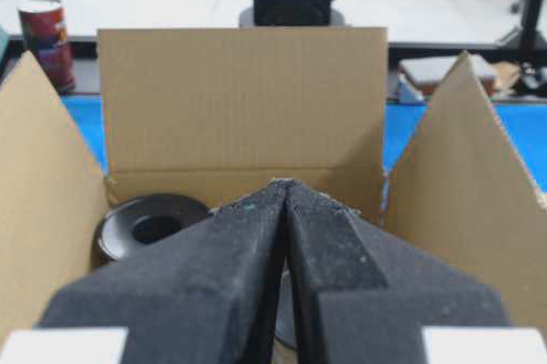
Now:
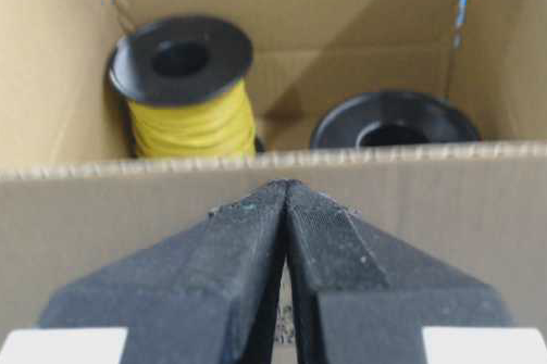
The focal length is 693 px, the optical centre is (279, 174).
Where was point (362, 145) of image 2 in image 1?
hidden
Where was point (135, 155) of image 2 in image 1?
hidden
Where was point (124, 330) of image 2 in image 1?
on the gripper
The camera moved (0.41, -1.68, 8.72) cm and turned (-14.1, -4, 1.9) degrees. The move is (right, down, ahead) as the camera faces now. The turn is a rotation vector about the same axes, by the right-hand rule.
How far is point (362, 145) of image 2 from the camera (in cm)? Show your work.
Same point in image 1: hidden, so can't triangulate
Estimated depth: about 33.0 cm
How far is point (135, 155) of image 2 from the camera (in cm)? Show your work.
Same point in image 1: hidden, so can't triangulate
Estimated depth: about 41.5 cm
